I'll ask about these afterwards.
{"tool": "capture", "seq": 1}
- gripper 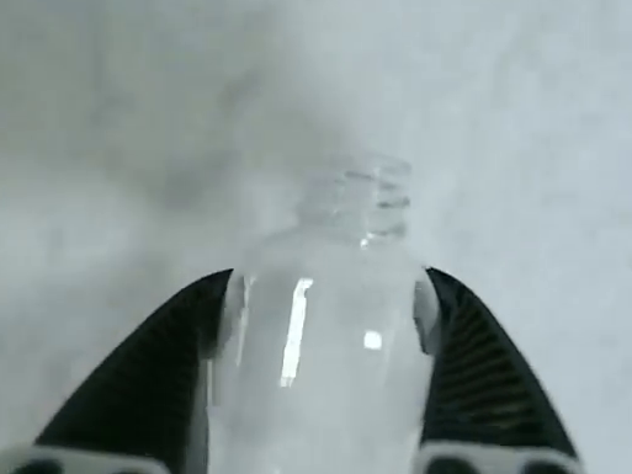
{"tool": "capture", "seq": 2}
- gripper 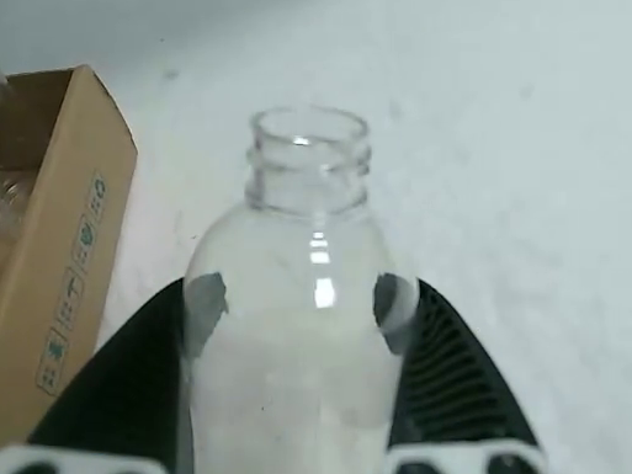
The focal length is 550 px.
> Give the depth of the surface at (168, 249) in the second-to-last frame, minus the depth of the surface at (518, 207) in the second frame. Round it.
-7cm
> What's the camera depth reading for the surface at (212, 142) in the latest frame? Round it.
26cm
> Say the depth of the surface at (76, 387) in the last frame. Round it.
9cm
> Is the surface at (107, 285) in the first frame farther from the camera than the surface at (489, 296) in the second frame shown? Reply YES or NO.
NO
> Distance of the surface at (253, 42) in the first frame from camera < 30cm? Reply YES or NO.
YES
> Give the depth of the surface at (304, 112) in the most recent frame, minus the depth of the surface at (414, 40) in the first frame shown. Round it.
13cm
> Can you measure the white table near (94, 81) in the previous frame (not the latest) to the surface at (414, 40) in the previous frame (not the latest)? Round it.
8cm
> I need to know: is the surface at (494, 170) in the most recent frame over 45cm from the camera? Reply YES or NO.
NO
